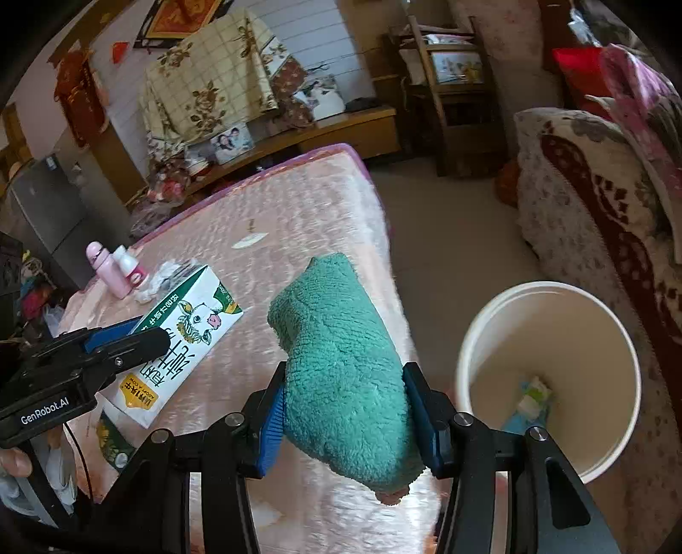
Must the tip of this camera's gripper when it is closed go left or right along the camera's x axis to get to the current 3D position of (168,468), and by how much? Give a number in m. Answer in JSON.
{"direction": "left", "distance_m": 0.049}

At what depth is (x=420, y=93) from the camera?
986mm

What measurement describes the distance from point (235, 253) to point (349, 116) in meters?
1.25

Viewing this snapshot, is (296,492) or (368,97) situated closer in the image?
(296,492)

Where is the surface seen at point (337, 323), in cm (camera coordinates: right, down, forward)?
(-0.2, 0.9, 10.7)

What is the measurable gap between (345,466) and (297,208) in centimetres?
42.8

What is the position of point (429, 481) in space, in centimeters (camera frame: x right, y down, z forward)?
(6.0, 12.3, 14.4)

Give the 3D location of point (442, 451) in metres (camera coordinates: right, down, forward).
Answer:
(0.029, 0.043, 0.064)

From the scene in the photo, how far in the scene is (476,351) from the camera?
11.53 inches

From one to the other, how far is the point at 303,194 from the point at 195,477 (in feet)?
1.55

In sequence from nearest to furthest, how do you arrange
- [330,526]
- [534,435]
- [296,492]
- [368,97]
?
[534,435] → [330,526] → [296,492] → [368,97]

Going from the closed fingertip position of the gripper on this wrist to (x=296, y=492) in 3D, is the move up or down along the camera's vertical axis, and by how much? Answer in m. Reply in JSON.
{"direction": "down", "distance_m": 0.100}

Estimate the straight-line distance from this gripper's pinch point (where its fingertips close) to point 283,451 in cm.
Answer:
10.2

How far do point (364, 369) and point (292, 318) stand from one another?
0.04m

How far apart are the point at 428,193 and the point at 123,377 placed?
4.312 ft

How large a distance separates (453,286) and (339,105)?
4.213ft

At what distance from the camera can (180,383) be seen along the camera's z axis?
0.484ft

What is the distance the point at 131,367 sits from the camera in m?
0.11

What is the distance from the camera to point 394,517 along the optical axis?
12.4 cm

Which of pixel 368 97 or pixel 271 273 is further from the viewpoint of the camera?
pixel 368 97

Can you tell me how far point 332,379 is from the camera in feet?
0.30

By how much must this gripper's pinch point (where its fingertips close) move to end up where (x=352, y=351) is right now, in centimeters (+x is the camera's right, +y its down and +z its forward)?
(0.3, -1.8, -3.0)

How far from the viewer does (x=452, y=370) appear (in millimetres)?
623

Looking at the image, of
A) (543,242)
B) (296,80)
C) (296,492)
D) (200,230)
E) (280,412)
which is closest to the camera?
(280,412)

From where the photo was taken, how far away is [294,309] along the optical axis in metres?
0.12

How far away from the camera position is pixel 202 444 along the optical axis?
0.208 ft

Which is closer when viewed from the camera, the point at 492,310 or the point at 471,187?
the point at 492,310
